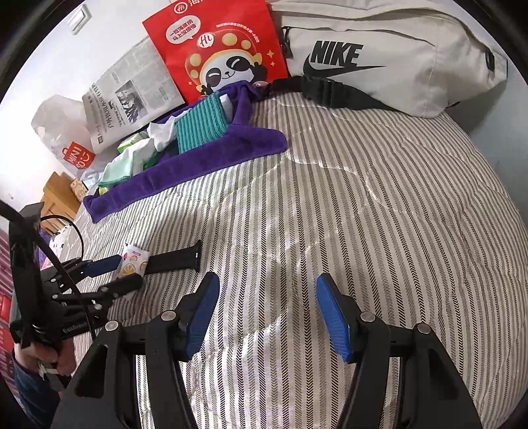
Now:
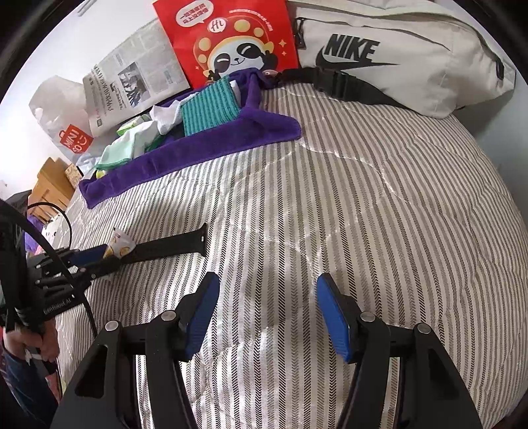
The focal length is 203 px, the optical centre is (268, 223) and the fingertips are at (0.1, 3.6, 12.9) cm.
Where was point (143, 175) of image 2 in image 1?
[142, 191]
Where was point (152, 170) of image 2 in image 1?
[150, 187]
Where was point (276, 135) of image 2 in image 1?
[263, 149]
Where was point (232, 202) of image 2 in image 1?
[221, 217]
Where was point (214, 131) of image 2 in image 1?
[204, 148]
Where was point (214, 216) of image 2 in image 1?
[204, 230]
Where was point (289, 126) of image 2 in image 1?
[275, 140]
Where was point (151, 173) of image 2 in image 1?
[149, 190]
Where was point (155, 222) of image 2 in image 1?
[153, 237]
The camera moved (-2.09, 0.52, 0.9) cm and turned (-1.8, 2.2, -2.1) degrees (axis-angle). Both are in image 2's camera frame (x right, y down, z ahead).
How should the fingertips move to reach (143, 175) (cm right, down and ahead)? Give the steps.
In image 1: (142, 191)
Lens distortion: too large to triangulate
Depth ≈ 24.4 cm
Right of the camera ≈ -17.7 cm
Down from the camera ≈ -6.9 cm
From the fingertips = (right, down, depth) - fingertips = (-17.7, -6.9, 24.4) - (0.1, 3.6, 12.9) = (-17.8, -10.5, 11.5) cm
Between the fingers? no
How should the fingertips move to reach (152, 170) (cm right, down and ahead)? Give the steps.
In image 1: (150, 187)
Lens distortion: too large to triangulate
Depth ≈ 23.8 cm
Right of the camera ≈ -15.8 cm
Down from the camera ≈ -7.3 cm
From the fingertips = (right, down, depth) - fingertips = (-15.8, -7.3, 23.8) - (0.1, 3.6, 12.9) = (-15.9, -10.9, 10.9) cm
Between the fingers? no
